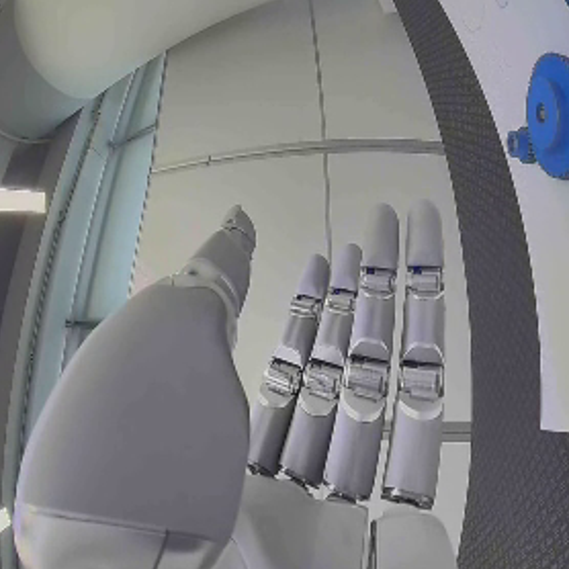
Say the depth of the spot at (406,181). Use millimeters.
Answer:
899
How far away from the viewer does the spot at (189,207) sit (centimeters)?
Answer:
107.5
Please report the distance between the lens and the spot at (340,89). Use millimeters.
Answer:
1004
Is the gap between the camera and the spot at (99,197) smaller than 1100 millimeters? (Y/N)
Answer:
N
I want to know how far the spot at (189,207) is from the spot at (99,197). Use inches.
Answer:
43.1
